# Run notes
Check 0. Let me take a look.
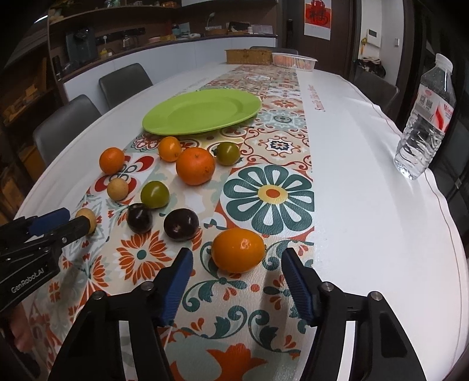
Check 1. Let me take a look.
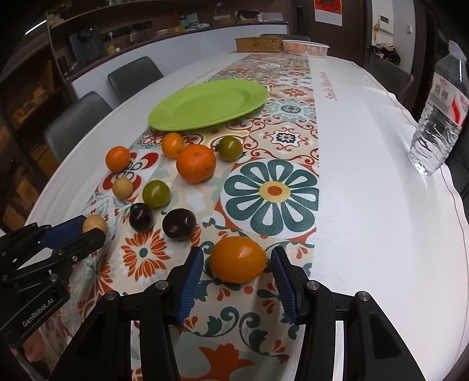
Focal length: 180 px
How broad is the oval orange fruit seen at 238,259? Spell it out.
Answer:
four centimetres
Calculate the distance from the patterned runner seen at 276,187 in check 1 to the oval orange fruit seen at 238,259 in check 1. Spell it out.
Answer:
nine centimetres
